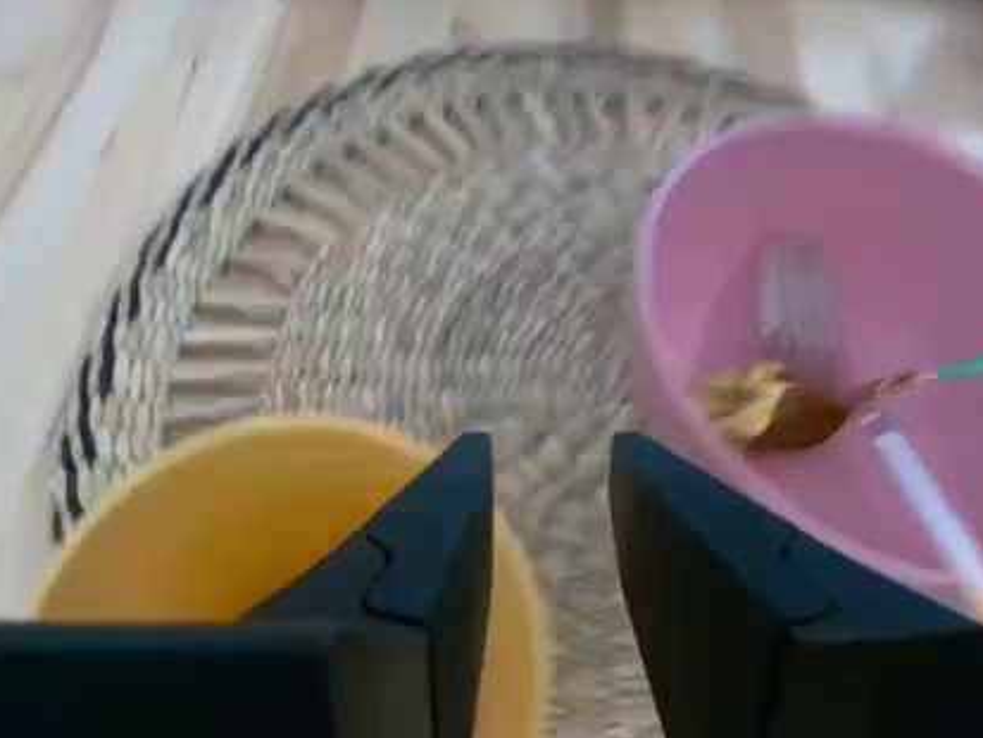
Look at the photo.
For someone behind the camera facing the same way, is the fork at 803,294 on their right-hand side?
Yes

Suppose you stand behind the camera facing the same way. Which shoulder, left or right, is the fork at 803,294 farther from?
Left

